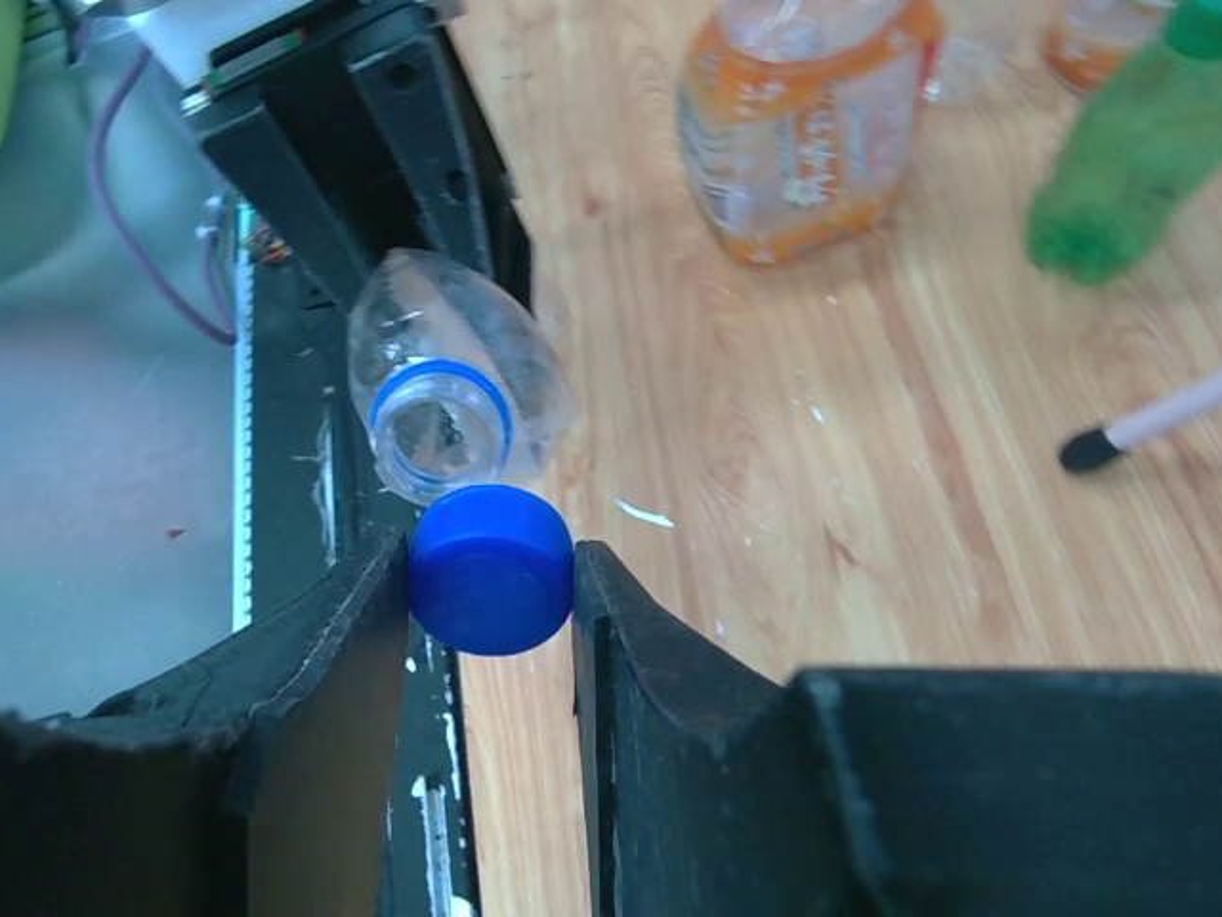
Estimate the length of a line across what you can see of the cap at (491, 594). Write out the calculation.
Actual size ≈ 2.9 cm
Opposite edges: (491, 486), (491, 654)
Size in pixels = 654 - 486 = 168 px
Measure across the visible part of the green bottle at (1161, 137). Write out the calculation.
Actual size ≈ 6.0 cm
Opposite edges: (1102, 87), (1210, 179)
Size in pixels = √((1210 - 1102)² + (179 - 87)²) = 142 px
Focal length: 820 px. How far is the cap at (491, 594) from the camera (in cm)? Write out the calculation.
Depth = focal length · actual size / size in pixels = 820 · 2.9 / 168 = 14.2 cm
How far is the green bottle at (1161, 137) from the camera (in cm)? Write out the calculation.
Depth = focal length · actual size / size in pixels = 820 · 6.0 / 142 = 34.6 cm
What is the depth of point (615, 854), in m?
0.09
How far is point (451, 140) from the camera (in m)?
0.22
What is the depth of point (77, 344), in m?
0.60
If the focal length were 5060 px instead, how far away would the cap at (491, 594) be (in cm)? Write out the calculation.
Depth = focal length · actual size / size in pixels = 5060 · 2.9 / 168 = 87.3 cm
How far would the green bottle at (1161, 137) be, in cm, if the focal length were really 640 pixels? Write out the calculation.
Depth = focal length · actual size / size in pixels = 640 · 6.0 / 142 = 27.0 cm
